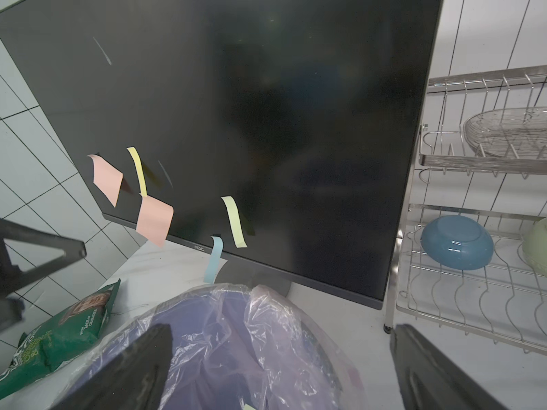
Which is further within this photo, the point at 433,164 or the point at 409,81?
the point at 433,164

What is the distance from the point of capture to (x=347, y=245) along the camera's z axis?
262 millimetres

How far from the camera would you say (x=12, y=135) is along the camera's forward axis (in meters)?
0.548

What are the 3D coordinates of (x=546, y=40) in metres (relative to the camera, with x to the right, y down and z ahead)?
(0.395, -0.221, 0.314)

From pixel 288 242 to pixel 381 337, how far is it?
277 mm

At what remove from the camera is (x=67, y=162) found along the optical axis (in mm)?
632

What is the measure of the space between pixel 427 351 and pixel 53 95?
541 millimetres

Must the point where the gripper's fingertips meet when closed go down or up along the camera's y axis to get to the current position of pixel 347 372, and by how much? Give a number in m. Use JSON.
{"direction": "down", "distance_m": 0.061}

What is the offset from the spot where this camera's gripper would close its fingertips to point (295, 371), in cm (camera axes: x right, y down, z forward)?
(1.3, 7.2, 8.6)

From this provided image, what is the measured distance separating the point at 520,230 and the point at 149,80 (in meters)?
0.691

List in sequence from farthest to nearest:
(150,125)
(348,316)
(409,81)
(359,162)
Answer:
(348,316) > (150,125) > (359,162) > (409,81)

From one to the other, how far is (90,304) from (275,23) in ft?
2.288

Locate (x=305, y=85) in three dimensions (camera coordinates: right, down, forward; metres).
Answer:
(0.028, -0.095, 0.194)

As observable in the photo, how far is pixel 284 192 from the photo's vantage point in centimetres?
26.4

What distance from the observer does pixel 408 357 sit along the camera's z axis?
0.266 ft

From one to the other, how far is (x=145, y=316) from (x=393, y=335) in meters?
0.234

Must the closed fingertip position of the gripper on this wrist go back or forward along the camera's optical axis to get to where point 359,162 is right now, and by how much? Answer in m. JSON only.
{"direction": "forward", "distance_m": 0.111}

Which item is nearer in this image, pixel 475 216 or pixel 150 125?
pixel 150 125

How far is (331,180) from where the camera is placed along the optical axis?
0.229m

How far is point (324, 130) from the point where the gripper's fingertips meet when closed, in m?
0.165

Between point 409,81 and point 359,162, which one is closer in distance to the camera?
point 409,81

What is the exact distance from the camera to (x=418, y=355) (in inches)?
2.96

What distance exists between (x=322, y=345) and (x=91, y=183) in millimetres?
520

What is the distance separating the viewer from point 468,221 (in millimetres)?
431

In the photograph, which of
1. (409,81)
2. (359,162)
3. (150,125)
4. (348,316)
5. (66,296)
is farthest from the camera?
(66,296)

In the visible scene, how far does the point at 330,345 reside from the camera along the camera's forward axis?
17.4cm

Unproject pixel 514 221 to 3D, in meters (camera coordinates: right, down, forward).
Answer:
(0.492, 0.032, 0.446)
